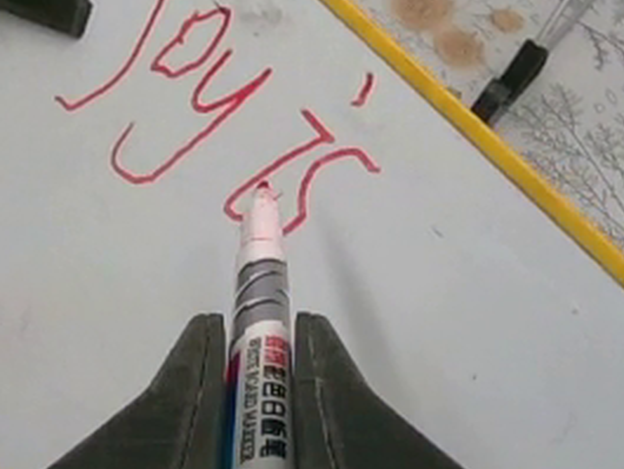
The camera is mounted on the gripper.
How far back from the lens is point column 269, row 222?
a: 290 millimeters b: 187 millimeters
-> b: 187 millimeters
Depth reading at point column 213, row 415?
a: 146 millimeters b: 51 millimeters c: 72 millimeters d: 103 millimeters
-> d: 103 millimeters
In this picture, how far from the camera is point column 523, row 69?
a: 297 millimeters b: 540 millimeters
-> b: 540 millimeters
